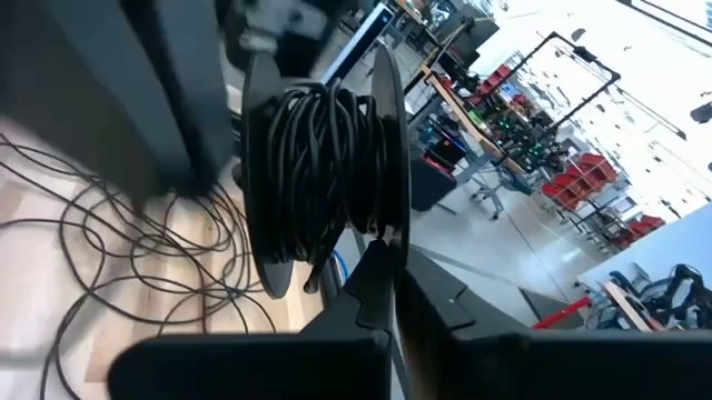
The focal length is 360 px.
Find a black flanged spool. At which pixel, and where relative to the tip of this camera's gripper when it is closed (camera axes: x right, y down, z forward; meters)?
(383, 156), offset (-0.002, -0.031, -0.002)

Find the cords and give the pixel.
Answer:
(317, 145)

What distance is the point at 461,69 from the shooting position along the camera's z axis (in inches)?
142.39

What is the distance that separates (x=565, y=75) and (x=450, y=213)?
1.712 m

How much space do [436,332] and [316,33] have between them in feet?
0.446

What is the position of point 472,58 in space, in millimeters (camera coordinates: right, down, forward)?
(1216, -1435, 3688)

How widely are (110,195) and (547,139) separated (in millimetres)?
3646

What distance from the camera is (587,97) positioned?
323.3 centimetres

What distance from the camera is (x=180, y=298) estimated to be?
0.323 m

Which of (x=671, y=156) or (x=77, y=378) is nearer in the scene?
(x=77, y=378)

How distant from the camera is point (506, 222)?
4.492 metres

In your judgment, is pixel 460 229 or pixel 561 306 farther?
pixel 561 306

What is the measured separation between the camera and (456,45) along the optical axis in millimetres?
3649

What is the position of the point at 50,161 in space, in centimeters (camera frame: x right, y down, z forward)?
(-28.0, -3.2, 32.6)

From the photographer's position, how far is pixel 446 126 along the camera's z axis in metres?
3.375

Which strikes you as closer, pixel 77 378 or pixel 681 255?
pixel 77 378

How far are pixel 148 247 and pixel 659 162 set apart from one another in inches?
218.60

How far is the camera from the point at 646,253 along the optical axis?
4.150 m

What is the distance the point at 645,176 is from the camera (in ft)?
14.343
